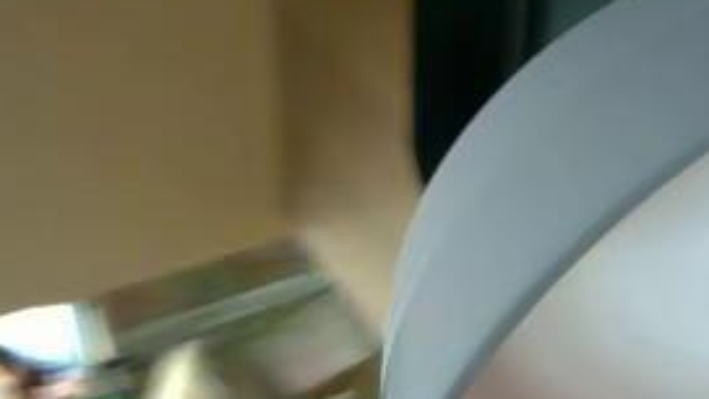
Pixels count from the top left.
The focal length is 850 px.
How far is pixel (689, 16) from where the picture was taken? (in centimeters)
8.7 centimeters
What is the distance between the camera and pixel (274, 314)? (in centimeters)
238.1 centimeters
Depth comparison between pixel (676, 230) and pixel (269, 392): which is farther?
Pixel (269, 392)
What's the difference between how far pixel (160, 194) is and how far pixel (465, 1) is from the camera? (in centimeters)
25.4 centimeters
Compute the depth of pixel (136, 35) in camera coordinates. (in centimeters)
50.2 centimeters
